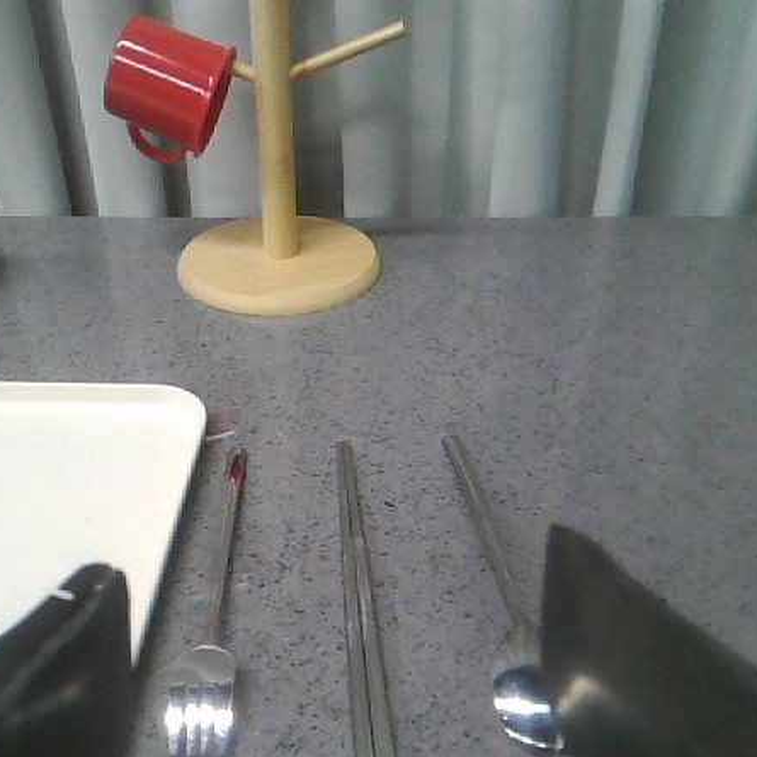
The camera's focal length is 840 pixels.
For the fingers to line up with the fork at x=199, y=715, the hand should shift 5.0 centimetres left.
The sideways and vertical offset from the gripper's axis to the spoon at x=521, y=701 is 6.9 centimetres right and 14.8 centimetres down.
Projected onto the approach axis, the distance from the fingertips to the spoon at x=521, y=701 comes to 15.6 centimetres.
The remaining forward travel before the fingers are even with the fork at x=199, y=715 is 14.7 centimetres.
